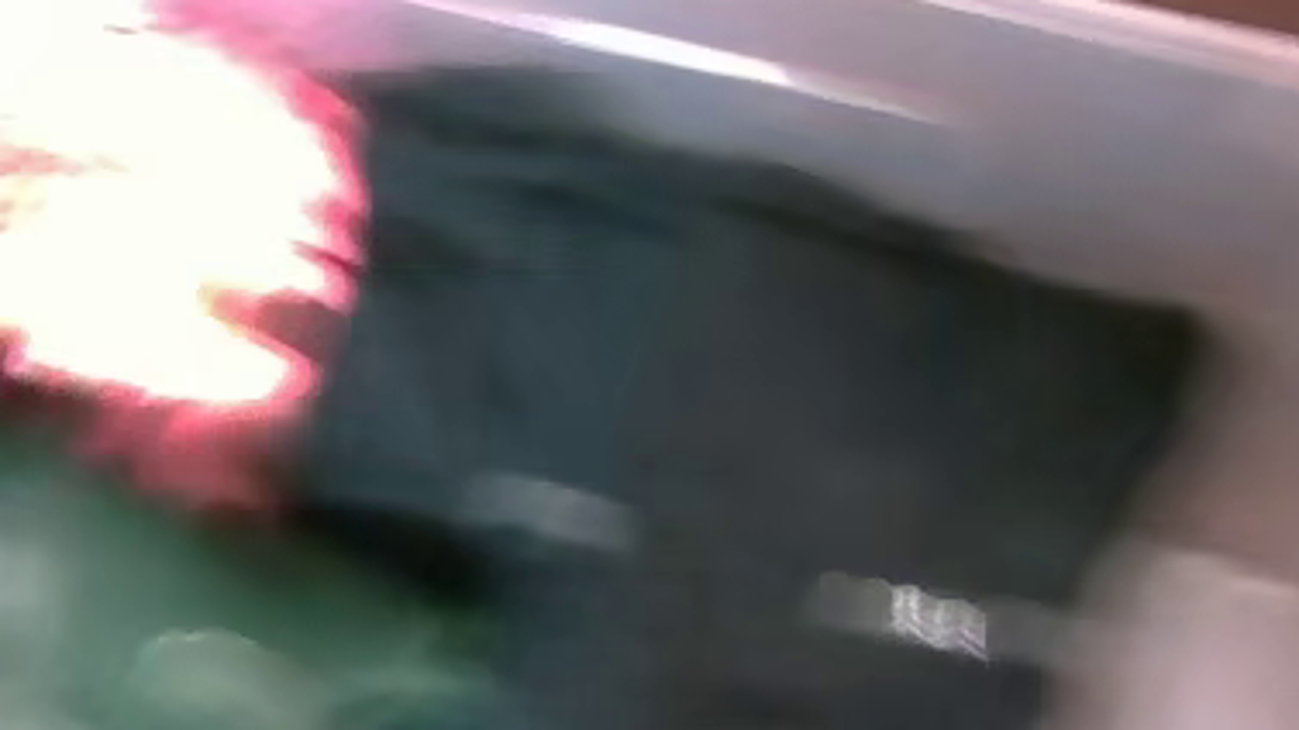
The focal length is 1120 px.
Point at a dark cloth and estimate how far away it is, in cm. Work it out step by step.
Pixel: (770, 439)
Edge pixels: (327, 384), (1038, 657)
Size in the image = sqrt((1038 - 327)**2 + (657 - 384)**2) = 762 px
True size ~ 19.2 cm
Depth = focal length * true size / size in the image = 1120 * 19.2 / 762 = 28.2 cm
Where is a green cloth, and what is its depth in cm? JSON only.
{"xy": [194, 662], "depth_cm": 26.5}
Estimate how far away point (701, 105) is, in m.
0.26
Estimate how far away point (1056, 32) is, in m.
0.20
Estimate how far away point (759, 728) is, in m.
0.27
